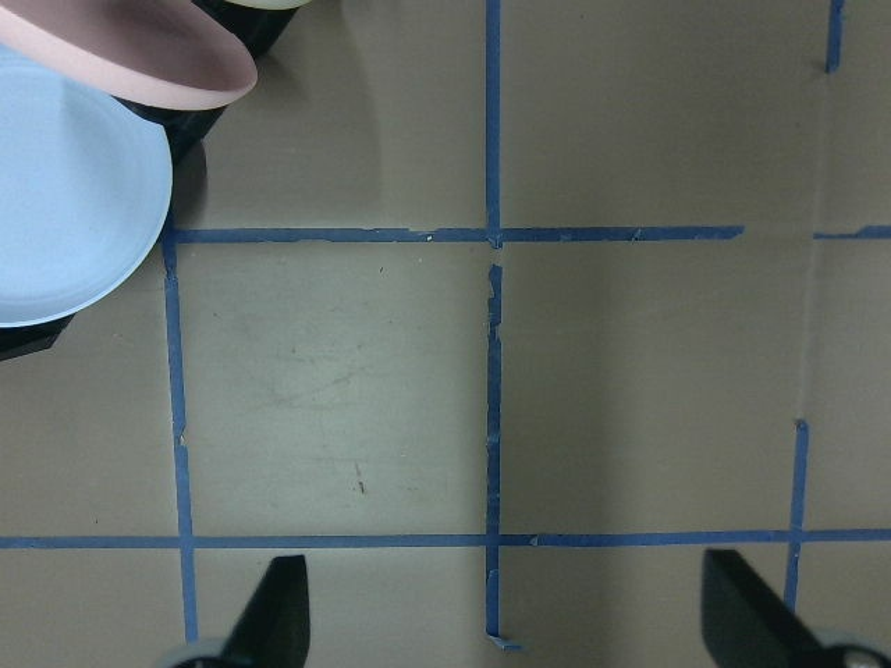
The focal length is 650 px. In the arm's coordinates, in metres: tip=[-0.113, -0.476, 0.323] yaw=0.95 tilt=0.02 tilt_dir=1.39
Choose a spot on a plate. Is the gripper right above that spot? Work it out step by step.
Plate: at (149, 52)
Going straight down, the gripper lands at: (462, 365)
Error right in the picture ~ -0.172 m
Error up in the picture ~ 0.197 m
Picture right, in the arm's axes = (cos(yaw), sin(yaw)) = (cos(0.95), sin(0.95)) = (0.582, 0.813)
Picture up, in the arm's axes = (-sin(yaw), cos(yaw)) = (-0.813, 0.582)
Move = error right * picture right + error up * picture up = -0.172 * (0.582, 0.813) + 0.197 * (-0.813, 0.582) = (-0.260, -0.025) m
Goal = tip + move = (-0.113, -0.476) + (-0.260, -0.025) = (-0.373, -0.501) m
Distance to move = sqrt((-0.260)**2 + (-0.025)**2) = 0.261 m
Lined up (within 0.02 m)? 0.261 >= 0.02, so no
